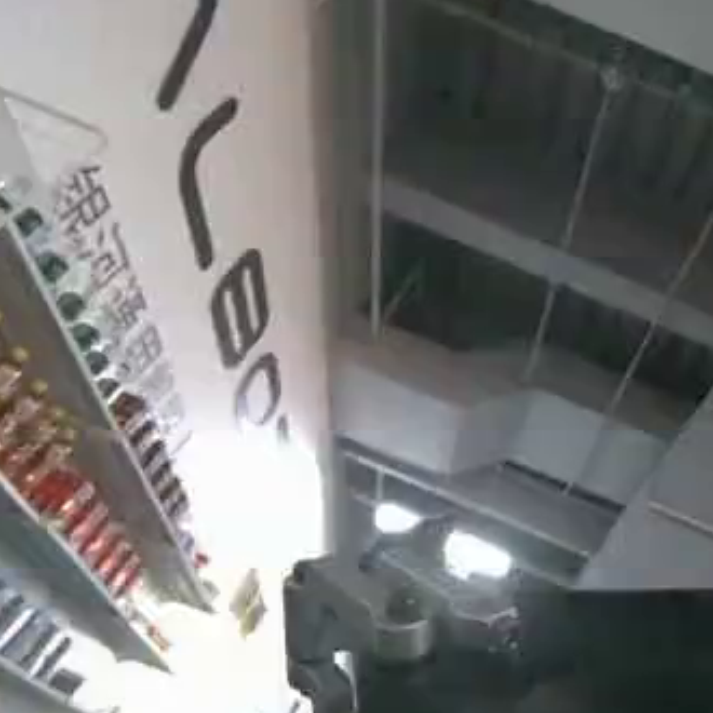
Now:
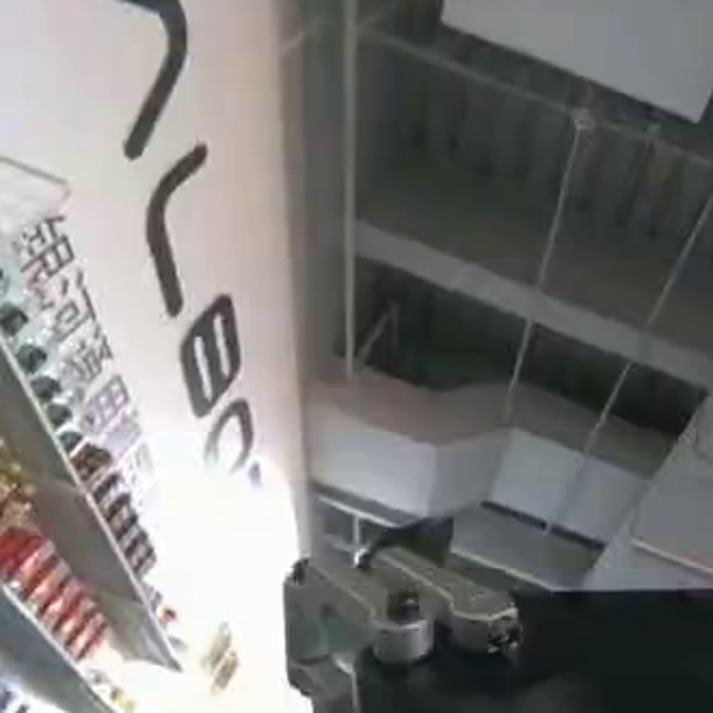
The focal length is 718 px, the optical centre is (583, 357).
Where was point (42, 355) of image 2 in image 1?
[80, 303]
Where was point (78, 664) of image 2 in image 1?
[116, 601]
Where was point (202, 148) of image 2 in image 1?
[233, 101]
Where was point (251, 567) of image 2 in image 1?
[278, 518]
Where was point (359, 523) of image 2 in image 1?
[382, 478]
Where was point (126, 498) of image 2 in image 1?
[160, 445]
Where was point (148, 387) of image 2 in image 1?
[180, 339]
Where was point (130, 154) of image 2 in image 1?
[163, 106]
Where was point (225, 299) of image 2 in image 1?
[254, 254]
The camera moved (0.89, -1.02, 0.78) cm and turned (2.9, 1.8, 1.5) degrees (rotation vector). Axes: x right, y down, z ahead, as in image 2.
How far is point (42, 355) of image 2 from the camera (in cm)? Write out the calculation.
Same point in image 1: (80, 303)
Lens distortion: too large to triangulate
Depth ≈ 174.4 cm
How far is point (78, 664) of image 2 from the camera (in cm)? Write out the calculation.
Same point in image 1: (116, 601)
Lens distortion: too large to triangulate
Depth ≈ 256.0 cm
